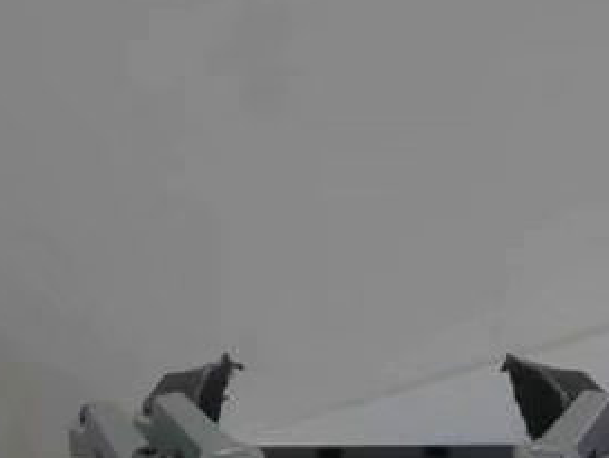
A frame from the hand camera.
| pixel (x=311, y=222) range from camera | 26.0 inches |
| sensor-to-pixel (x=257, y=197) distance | 25.7 inches |
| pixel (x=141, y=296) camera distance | 26.6 inches |
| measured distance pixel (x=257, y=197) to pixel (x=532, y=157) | 9.8 inches |
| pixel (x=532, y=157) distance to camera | 25.5 inches |
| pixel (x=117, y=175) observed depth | 25.4 inches |
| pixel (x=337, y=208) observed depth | 25.9 inches |
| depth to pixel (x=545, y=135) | 25.4 inches |
